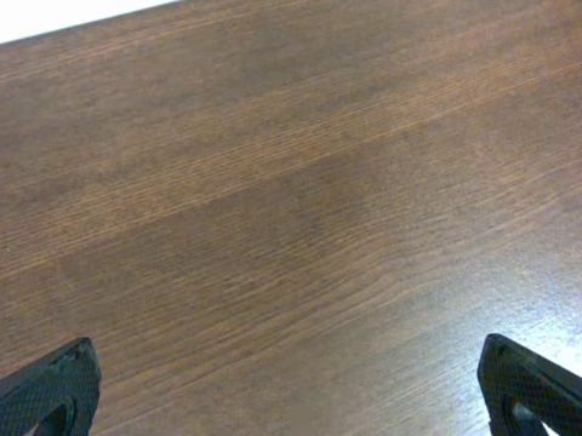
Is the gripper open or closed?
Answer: It is open.
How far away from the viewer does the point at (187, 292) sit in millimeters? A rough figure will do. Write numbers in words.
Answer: Two hundred forty-four millimetres.
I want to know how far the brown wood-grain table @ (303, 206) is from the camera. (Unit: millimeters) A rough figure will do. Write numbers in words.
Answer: Two hundred sixty-seven millimetres.
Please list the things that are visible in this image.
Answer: A wood-grain surface and two dark gripper fingers.
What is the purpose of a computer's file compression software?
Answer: It reduces the size of files so that they take up less storage space and can be transferred more quickly.
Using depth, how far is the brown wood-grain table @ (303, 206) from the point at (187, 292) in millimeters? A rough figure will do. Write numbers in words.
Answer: Ninety-three millimetres.
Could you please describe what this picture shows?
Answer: The picture shows a bare, dark brown wood-grain surface with a bright reflection at the lower right, a white area at the upper left, and a black gripper finger in each lower corner.
